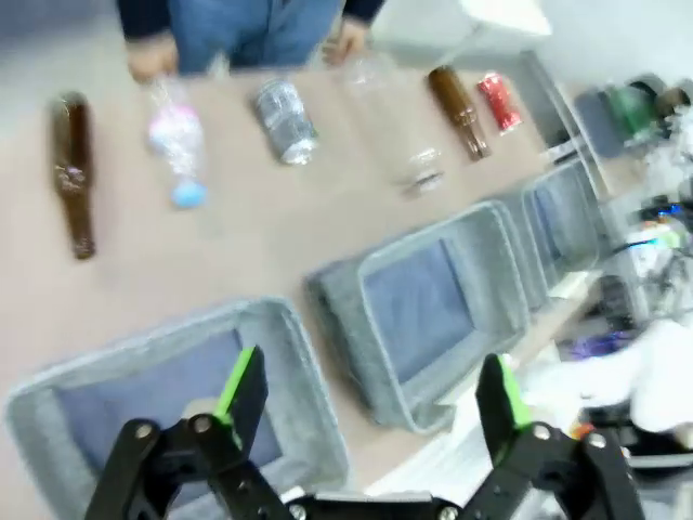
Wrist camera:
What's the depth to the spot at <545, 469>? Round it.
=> Maybe 0.08 meters.
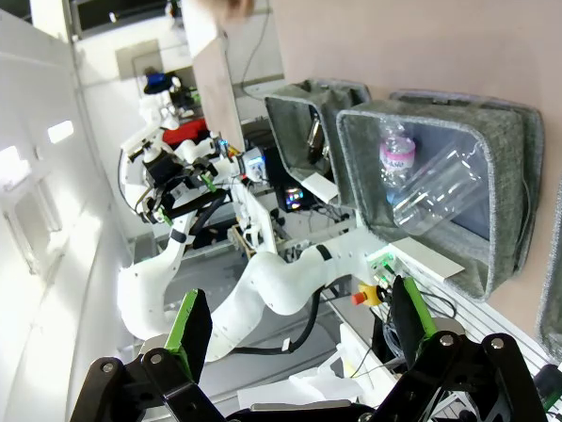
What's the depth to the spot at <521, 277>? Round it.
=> Maybe 0.37 meters.
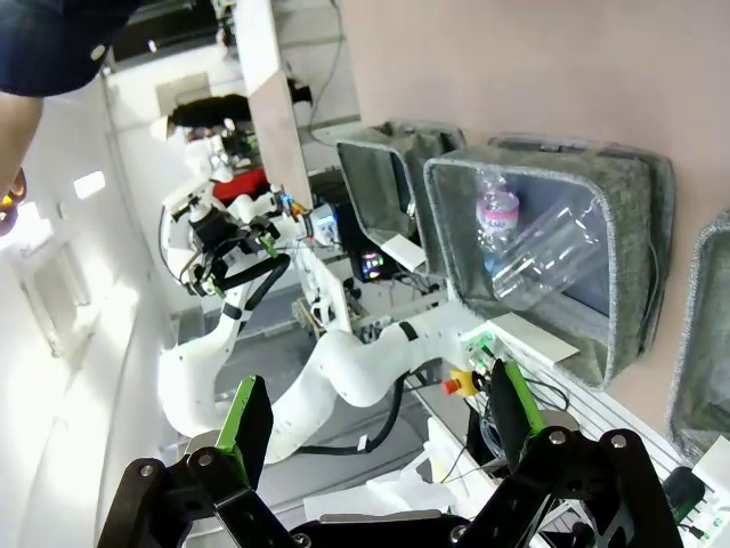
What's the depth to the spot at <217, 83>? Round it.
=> Maybe 4.79 meters.
